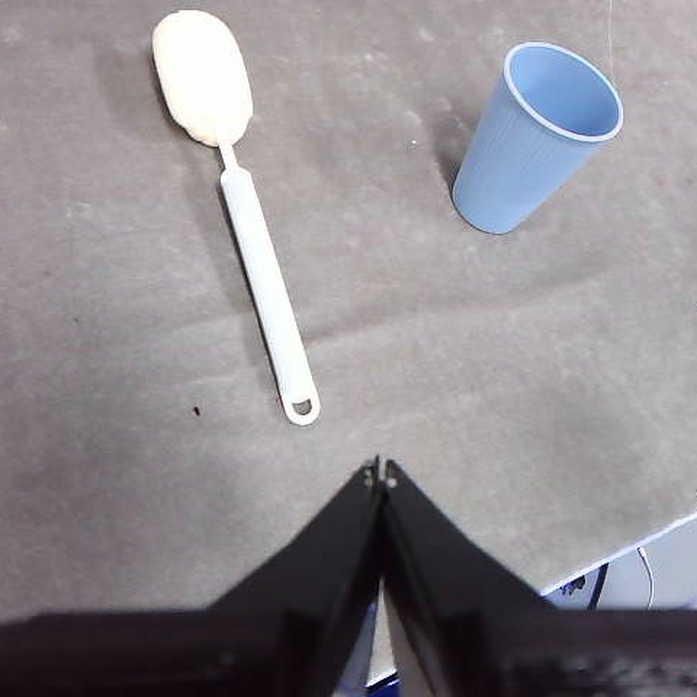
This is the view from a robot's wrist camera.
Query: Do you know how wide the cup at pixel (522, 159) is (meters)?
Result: That'd be about 0.068 meters.
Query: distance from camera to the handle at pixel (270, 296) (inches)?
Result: Somewhere near 14.6 inches.
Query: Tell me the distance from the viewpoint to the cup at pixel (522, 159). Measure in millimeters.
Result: It's roughly 409 millimeters from the lens.
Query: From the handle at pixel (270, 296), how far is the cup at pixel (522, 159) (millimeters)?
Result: Looks like 178 millimeters.
